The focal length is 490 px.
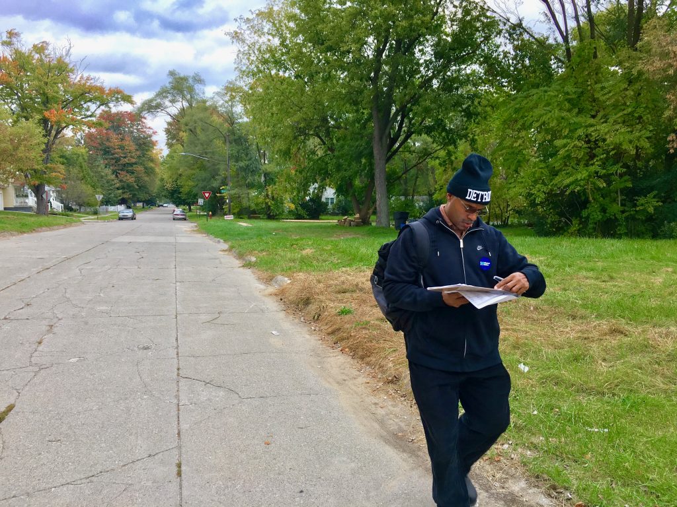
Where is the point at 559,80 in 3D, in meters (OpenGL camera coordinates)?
(9.13, 7.14, -20.27)

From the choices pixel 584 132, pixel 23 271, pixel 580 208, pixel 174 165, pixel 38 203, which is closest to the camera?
pixel 23 271

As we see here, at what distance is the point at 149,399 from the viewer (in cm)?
446

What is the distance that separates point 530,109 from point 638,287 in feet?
48.1

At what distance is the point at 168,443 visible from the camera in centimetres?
365

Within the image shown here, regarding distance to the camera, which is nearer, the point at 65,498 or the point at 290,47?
the point at 65,498

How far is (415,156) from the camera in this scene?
37.8 meters

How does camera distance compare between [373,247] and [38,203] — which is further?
[38,203]

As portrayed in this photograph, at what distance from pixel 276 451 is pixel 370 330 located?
2.99 m

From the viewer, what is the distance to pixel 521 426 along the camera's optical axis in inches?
148

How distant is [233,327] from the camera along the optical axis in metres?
7.27

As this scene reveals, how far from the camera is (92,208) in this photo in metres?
65.1

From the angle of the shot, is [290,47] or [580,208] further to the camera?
[290,47]

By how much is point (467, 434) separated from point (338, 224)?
1200 inches

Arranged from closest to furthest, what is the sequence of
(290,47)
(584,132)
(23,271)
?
(23,271) → (584,132) → (290,47)

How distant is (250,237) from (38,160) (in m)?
24.1

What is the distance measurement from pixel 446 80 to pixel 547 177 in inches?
294

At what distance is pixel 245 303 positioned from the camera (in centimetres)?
902

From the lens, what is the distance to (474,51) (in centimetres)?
2439

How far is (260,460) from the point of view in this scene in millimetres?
3467

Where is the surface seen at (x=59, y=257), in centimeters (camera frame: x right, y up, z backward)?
(-833, -11, -1464)

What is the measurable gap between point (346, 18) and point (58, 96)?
30533 millimetres

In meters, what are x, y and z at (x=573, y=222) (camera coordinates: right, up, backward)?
(10.44, 1.39, -21.80)
